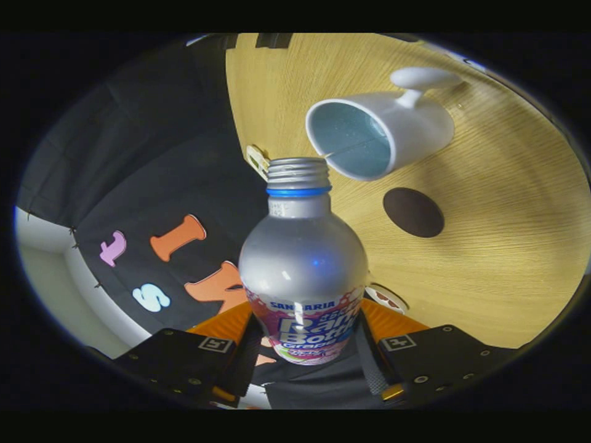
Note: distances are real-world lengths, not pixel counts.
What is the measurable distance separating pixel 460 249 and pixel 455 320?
204 mm

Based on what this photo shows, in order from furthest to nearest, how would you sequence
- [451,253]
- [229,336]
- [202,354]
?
1. [451,253]
2. [229,336]
3. [202,354]

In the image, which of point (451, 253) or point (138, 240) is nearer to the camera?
point (451, 253)

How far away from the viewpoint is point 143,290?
23.90 inches

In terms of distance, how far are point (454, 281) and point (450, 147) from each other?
0.196 m

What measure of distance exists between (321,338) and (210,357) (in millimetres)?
61

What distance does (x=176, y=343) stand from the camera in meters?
0.064

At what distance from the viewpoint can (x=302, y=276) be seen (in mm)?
78

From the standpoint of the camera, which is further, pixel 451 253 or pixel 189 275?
pixel 189 275

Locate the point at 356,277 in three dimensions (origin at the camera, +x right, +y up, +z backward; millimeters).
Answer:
(28, -29, -86)

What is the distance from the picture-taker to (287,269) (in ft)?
0.258

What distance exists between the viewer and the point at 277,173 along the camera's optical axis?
0.085 metres

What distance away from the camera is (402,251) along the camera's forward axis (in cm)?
26.7

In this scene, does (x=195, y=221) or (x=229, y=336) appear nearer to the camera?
(x=229, y=336)

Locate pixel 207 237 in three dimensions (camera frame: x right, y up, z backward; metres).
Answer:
(-0.320, -0.062, -0.679)

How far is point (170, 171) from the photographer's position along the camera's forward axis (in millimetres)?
637

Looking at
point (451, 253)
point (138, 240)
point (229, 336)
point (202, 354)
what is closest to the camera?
point (202, 354)

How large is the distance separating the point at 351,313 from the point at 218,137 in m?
0.788

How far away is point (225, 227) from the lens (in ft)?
2.283

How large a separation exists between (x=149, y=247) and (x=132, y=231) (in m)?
0.113

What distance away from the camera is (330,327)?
90mm

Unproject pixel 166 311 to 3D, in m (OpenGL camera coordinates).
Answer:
(-0.538, -0.415, -0.627)

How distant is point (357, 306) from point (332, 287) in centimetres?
3.3
